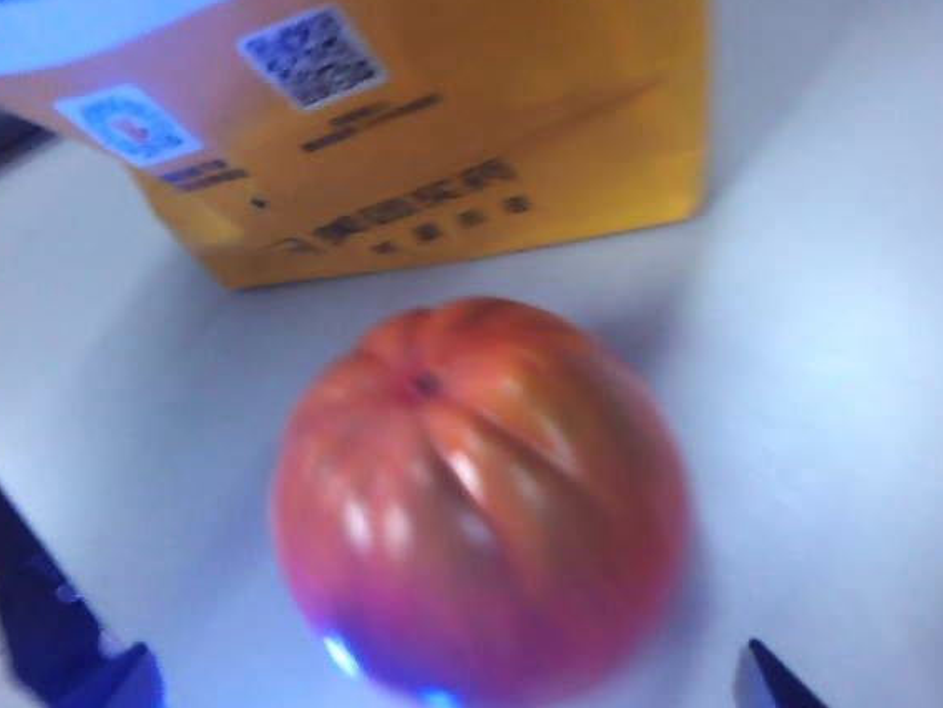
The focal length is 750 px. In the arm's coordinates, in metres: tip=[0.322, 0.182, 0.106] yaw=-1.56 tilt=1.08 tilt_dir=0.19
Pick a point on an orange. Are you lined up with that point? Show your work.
Orange: pixel (478, 502)
Spot straight below the gripper: (512, 676)
Error right in the image ≈ 0.001 m
Error up in the image ≈ 0.021 m
Image right, in the arm's axes = (cos(yaw), sin(yaw)) = (cos(-1.56), sin(-1.56)) = (0.011, -1.000)
Image up, in the arm's axes = (-sin(yaw), cos(yaw)) = (1.000, 0.011)
Move = error right × image right + error up × image up = 0.001 × (0.011, -1.000) + 0.021 × (1.000, 0.011) = (0.021, -0.001) m
Target = tip + move = (0.322, 0.182) + (0.021, -0.001) = (0.343, 0.181) m
Length of the move = √(0.021² + (-0.001)²) = 0.021 m
Lined up (within 0.02 m)? 0.021 ≥ 0.02, so no
